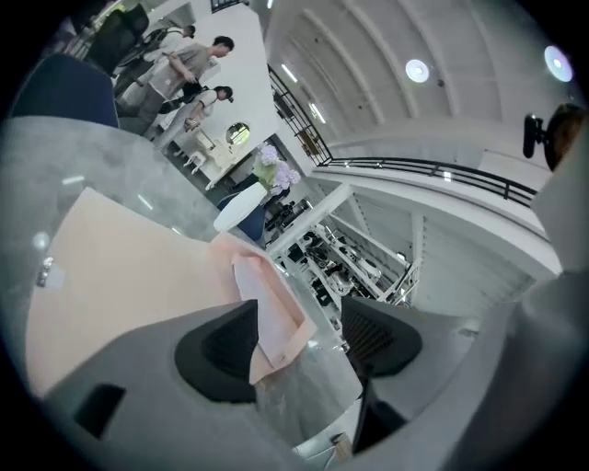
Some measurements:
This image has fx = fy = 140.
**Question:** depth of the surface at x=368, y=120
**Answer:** It's about 4255 mm away.

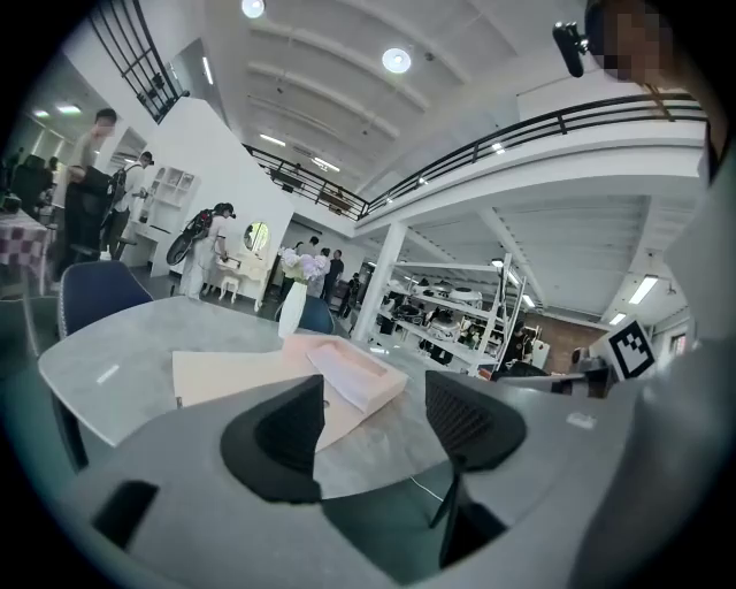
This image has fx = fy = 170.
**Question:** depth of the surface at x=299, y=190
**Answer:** It's about 4557 mm away.

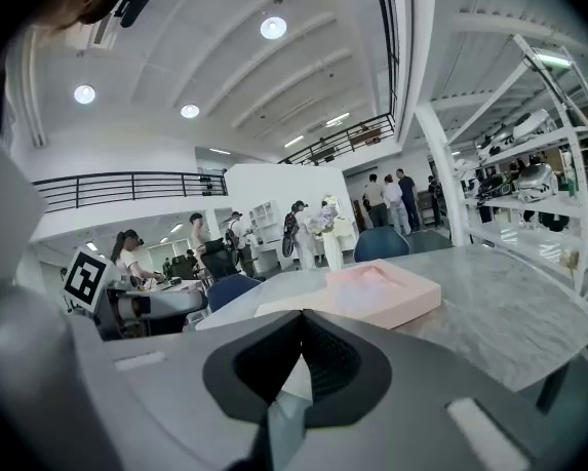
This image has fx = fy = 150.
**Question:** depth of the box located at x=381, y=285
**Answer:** It's about 416 mm away.

